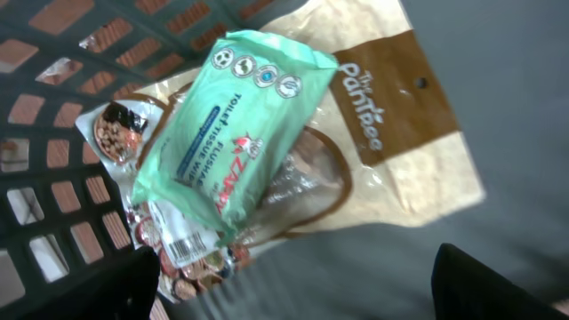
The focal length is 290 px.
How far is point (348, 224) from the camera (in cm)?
19.1
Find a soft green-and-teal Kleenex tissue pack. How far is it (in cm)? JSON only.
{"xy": [224, 142], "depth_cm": 15.5}
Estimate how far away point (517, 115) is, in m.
0.17
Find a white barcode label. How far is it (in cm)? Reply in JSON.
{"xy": [188, 240], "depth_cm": 18.7}
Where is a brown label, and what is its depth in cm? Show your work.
Location: (396, 110)
Edges: (367, 42), (412, 148)
Span in the image = sqrt((412 - 367)^2 + (148 - 42)^2) = 115 px
Actual span: about 6.9 cm
Depth = focal length * actual span / span in the image = 290 * 6.9 / 115 = 17.4 cm
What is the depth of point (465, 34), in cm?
17.3
